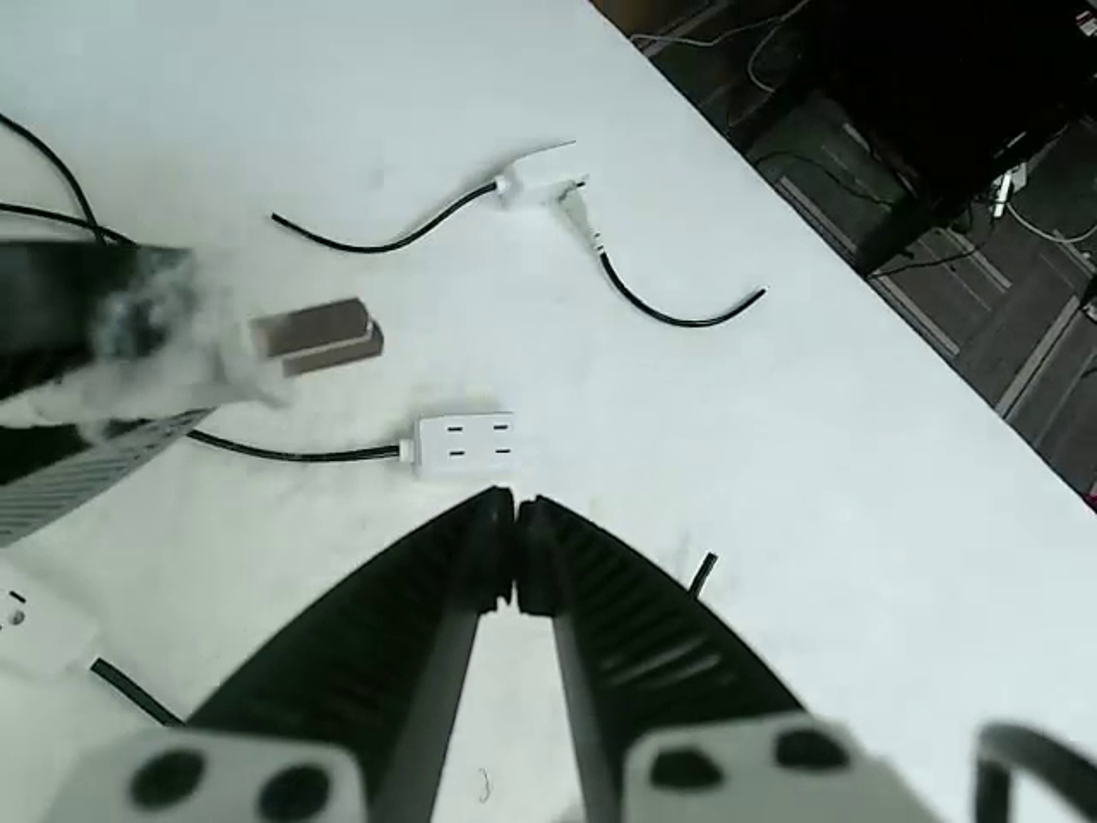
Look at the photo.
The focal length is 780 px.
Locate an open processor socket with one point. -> not found
